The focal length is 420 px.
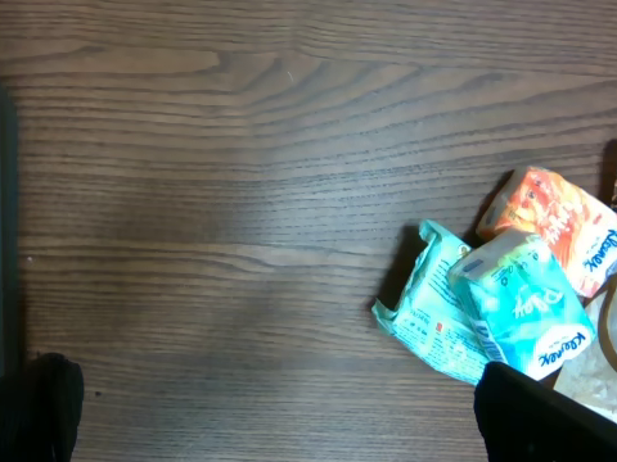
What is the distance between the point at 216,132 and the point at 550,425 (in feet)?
0.768

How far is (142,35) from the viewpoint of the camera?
0.843 feet

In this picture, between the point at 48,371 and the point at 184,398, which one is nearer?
the point at 48,371

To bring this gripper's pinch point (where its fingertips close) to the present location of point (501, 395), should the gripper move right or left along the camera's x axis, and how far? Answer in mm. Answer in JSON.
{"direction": "right", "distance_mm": 48}

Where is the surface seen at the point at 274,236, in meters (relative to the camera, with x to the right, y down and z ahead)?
(-0.022, 0.004, 0.268)

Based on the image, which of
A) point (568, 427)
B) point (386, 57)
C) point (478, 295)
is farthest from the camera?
point (386, 57)

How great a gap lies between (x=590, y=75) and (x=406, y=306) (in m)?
0.206

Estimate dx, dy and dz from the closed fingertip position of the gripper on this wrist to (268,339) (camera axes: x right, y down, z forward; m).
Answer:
(-0.018, 0.036, 0.172)

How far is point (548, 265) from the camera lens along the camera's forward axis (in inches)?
9.03

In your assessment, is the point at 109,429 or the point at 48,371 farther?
the point at 109,429

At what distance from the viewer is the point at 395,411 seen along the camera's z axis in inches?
10.94

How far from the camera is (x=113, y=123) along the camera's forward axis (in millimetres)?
255

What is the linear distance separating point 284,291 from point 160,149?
12.1cm

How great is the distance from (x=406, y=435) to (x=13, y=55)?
1.155 feet

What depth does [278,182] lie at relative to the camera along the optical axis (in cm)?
26.8

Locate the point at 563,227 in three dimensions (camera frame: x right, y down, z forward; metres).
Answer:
(0.154, -0.002, 0.264)

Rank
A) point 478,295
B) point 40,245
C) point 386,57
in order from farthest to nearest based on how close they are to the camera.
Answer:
point 386,57 > point 40,245 > point 478,295

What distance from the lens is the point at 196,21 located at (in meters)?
0.261

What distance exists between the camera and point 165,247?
0.849 ft

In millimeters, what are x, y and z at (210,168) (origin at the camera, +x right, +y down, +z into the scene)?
(-63, -40, 262)

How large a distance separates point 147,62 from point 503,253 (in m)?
0.240

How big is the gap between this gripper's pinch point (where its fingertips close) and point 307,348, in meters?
0.181

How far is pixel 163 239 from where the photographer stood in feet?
0.849

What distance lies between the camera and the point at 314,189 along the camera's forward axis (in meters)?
0.271

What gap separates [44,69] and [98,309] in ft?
0.511

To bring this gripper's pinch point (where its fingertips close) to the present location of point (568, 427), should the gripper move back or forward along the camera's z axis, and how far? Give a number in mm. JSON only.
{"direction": "back", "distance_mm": 24}

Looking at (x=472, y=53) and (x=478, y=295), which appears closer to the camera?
(x=478, y=295)
